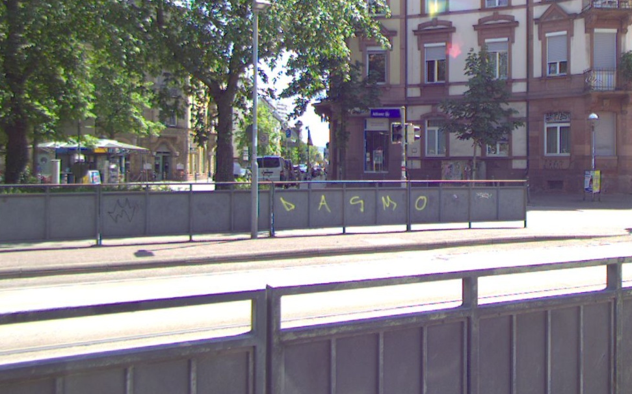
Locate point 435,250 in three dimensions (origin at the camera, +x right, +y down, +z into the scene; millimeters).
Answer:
(1989, 862, 10554)

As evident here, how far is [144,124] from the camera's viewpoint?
54875 millimetres

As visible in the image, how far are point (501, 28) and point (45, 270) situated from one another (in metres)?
26.9

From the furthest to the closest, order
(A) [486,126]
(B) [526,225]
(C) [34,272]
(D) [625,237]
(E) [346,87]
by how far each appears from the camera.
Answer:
(E) [346,87] → (A) [486,126] → (B) [526,225] → (D) [625,237] → (C) [34,272]

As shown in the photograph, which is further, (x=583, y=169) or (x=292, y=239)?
(x=583, y=169)

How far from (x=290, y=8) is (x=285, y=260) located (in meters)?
12.0

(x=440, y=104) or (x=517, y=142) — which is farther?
(x=517, y=142)

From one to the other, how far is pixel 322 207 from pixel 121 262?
4.18m

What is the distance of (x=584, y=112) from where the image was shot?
25.3 metres

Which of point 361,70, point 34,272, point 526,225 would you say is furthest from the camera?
point 361,70

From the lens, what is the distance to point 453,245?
35.7ft

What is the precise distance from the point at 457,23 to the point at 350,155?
883 cm

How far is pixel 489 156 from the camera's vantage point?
31.6 meters

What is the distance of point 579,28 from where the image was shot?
28156 millimetres

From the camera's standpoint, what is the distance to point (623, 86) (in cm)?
2698

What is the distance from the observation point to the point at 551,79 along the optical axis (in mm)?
29287

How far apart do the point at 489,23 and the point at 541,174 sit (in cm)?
783

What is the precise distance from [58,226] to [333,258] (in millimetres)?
4451

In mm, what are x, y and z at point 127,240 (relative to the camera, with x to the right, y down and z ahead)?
(-2944, 652, 10941)

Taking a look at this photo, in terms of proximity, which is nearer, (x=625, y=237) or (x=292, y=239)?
(x=292, y=239)

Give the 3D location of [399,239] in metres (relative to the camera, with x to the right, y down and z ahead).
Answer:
(1.43, 0.70, 10.90)

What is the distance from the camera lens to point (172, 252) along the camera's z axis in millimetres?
9660

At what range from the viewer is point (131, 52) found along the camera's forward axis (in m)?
20.6
